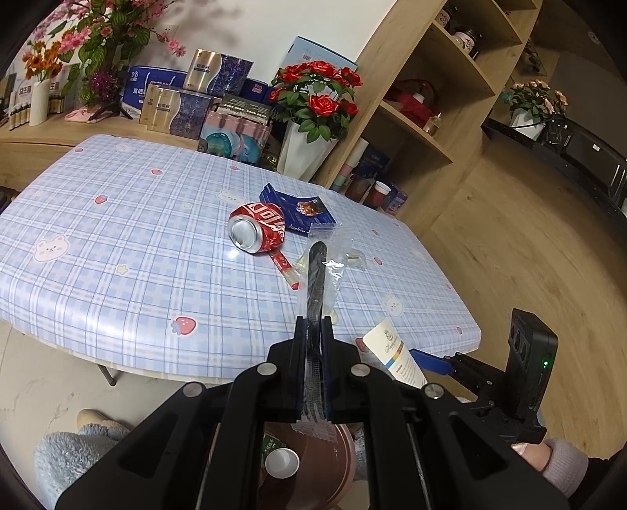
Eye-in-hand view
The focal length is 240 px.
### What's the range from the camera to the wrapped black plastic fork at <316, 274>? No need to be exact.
Depth: 13 centimeters.

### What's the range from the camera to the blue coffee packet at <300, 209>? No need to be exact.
Depth: 56 centimeters.

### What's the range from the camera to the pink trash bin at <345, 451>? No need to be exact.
Depth: 35 centimeters.

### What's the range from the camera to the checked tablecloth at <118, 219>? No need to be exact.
Depth: 29 centimeters.

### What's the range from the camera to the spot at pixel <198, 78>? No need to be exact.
Depth: 58 centimeters.

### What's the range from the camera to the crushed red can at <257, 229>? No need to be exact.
Depth: 36 centimeters.

